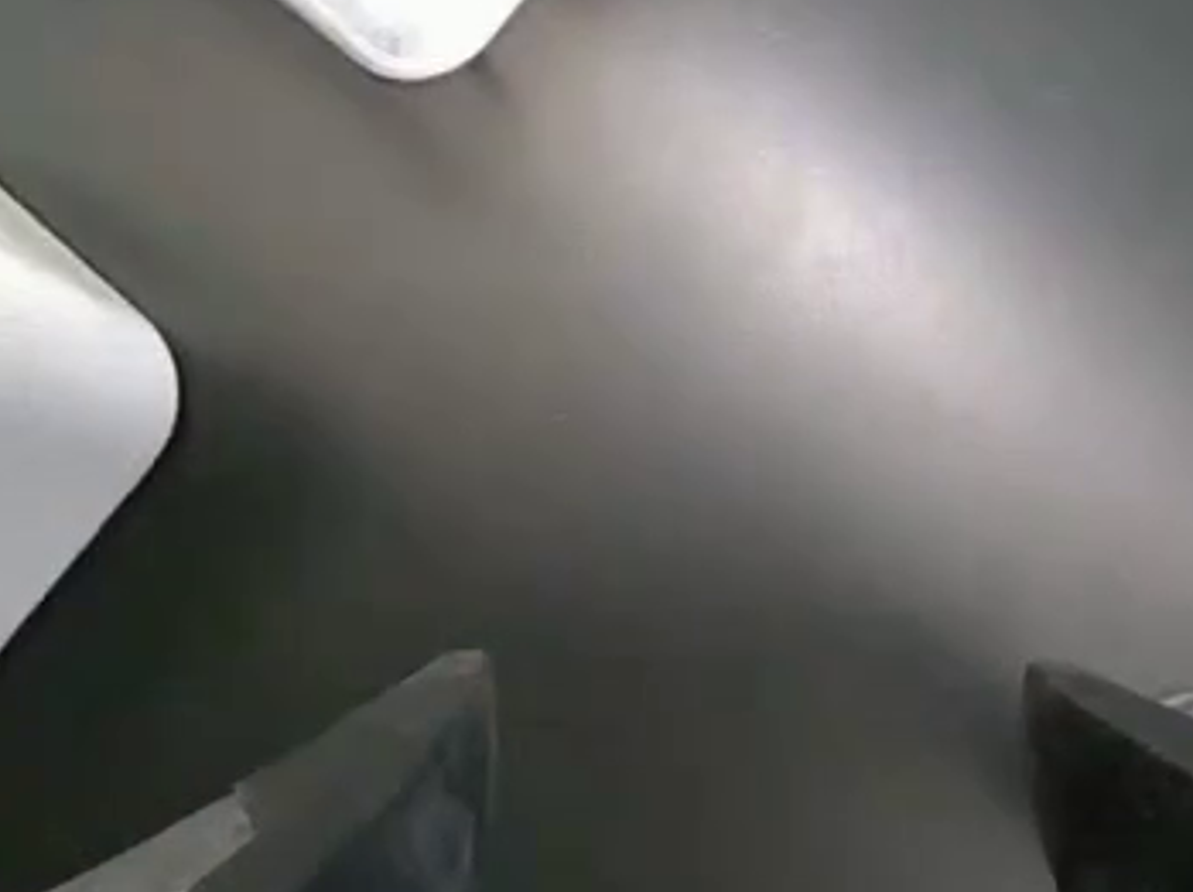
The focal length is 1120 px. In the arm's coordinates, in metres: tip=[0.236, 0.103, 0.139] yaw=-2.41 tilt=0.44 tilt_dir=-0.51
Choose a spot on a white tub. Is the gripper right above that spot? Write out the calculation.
White tub: pixel (1, 476)
Where the gripper would land: (806, 632)
Error right in the image ≈ -0.150 m
Error up in the image ≈ 0.031 m
Image right, in the arm's axes = (cos(yaw), sin(yaw)) = (cos(-2.41), sin(-2.41)) = (-0.744, -0.668)
Image up, in the arm's axes = (-sin(yaw), cos(yaw)) = (0.668, -0.744)
Move = error right × image right + error up × image up = -0.150 × (-0.744, -0.668) + 0.031 × (0.668, -0.744) = (0.132, 0.077) m
New position = tip + move = (0.236, 0.103) + (0.132, 0.077) = (0.368, 0.180) m
Distance to move = √(0.132² + 0.077²) = 0.153 m
Lined up (within 0.02 m)? 0.153 ≥ 0.02, so no
